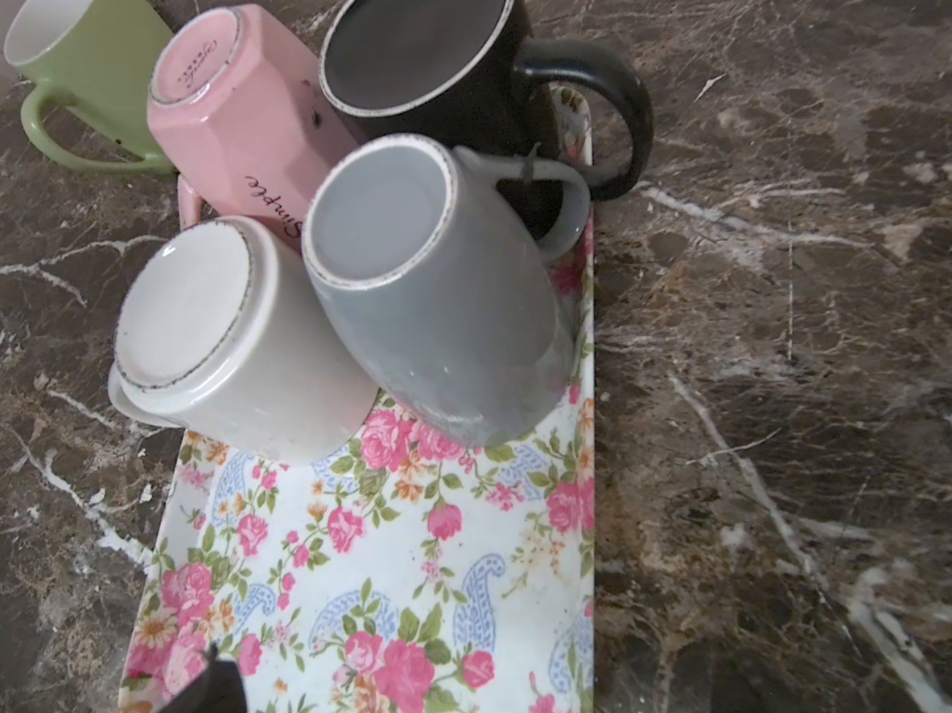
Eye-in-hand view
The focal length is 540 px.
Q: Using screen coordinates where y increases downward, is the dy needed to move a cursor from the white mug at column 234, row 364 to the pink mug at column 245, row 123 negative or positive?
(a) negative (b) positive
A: a
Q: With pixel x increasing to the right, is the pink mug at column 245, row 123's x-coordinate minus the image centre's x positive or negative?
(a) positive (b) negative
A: b
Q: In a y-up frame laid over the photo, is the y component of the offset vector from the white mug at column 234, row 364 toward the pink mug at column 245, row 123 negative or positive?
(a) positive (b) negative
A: a
